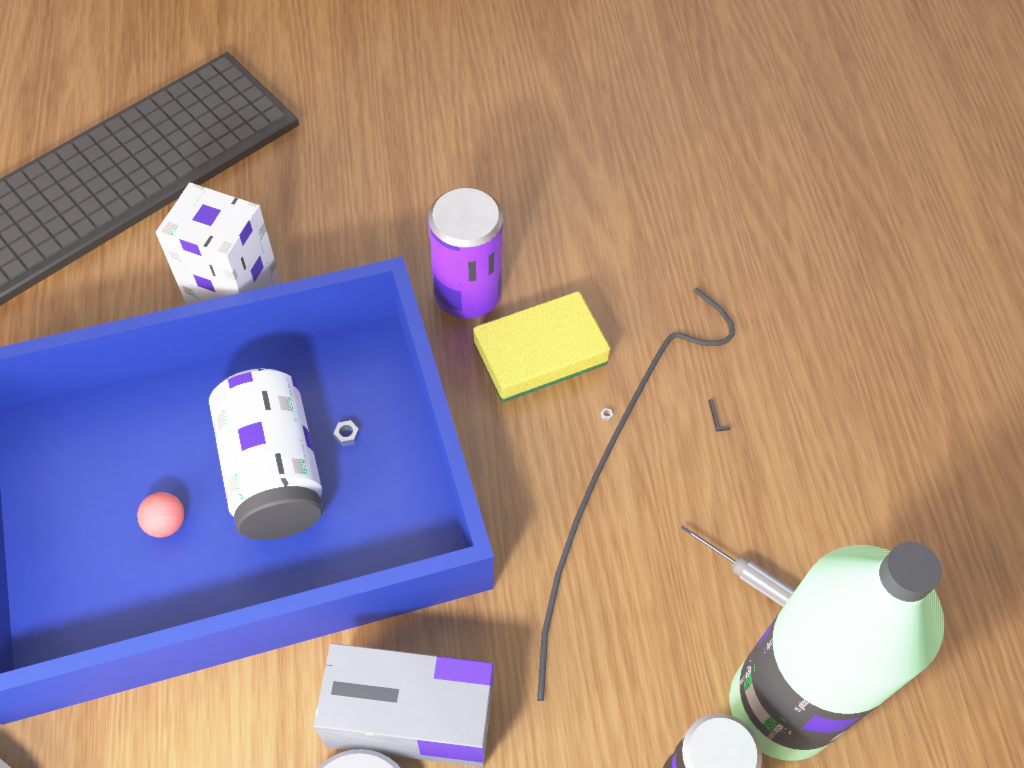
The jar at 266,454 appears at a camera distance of 897mm.
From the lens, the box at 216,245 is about 953mm away.
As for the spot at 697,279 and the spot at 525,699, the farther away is the spot at 697,279.
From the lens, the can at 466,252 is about 964mm away.
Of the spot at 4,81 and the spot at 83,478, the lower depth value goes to the spot at 83,478.
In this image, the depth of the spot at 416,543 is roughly 944mm.
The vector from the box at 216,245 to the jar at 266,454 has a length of 193mm.
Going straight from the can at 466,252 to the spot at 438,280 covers 68mm.
